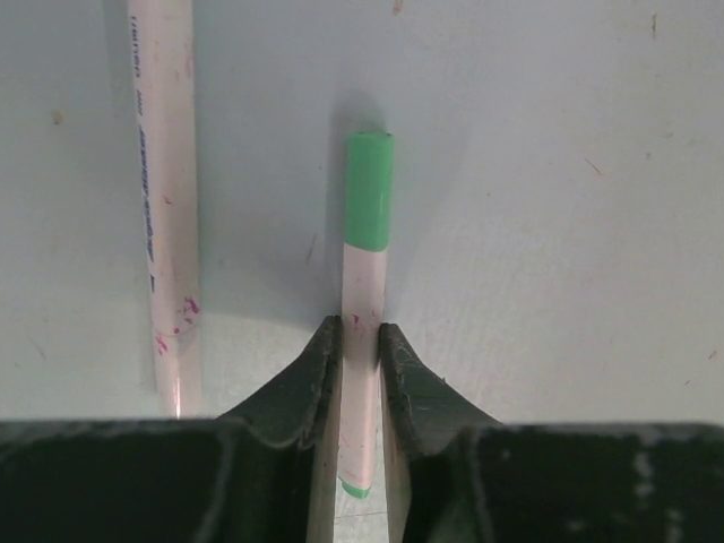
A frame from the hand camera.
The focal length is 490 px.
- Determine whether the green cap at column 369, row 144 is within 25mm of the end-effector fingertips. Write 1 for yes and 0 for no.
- 0
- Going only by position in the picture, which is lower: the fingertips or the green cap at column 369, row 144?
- the fingertips
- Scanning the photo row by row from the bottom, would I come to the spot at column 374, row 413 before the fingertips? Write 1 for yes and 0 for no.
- 1
